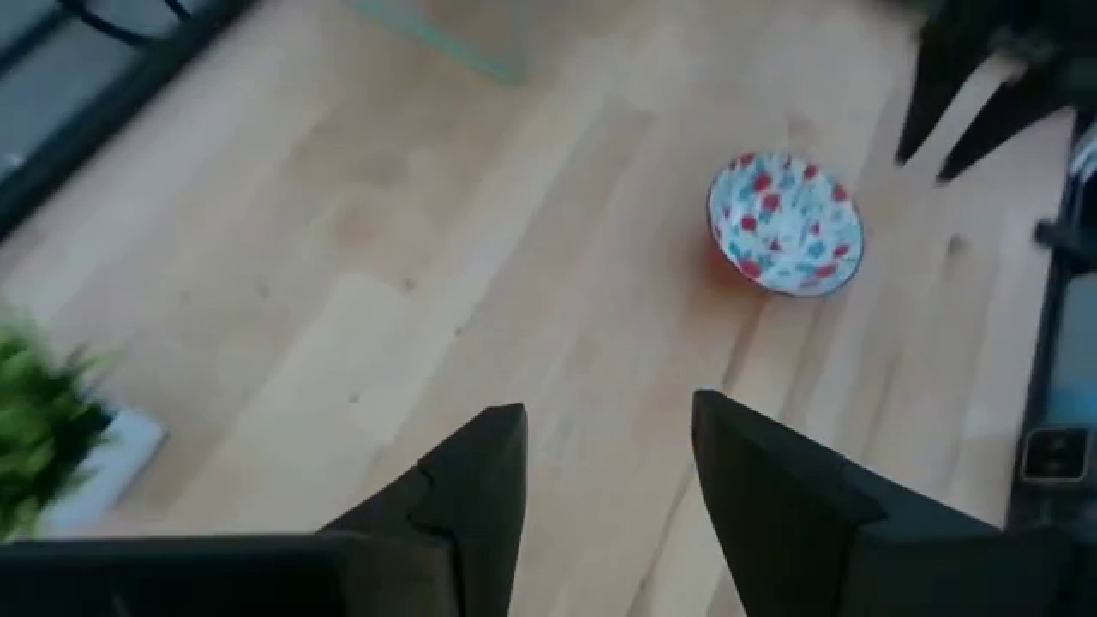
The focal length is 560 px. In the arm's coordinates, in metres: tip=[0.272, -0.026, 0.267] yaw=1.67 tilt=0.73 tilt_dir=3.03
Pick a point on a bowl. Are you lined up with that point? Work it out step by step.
Bowl: pixel (787, 223)
Spot straight below the gripper: (491, 489)
Offset right in the image: about 0.222 m
Offset up in the image: about 0.200 m
Image right, in the arm's axes = (cos(yaw), sin(yaw)) = (cos(1.67), sin(1.67)) = (-0.099, 0.995)
Image up, in the arm's axes = (-sin(yaw), cos(yaw)) = (-0.995, -0.099)
Move = offset right * image right + offset up * image up = 0.222 * (-0.099, 0.995) + 0.200 * (-0.995, -0.099) = (-0.221, 0.201) m
New position = tip + move = (0.272, -0.026) + (-0.221, 0.201) = (0.051, 0.175) m
Distance to move = sqrt((-0.221)^2 + 0.201^2) = 0.299 m
Lined up (within 0.02 m)? 0.299 >= 0.02, so no
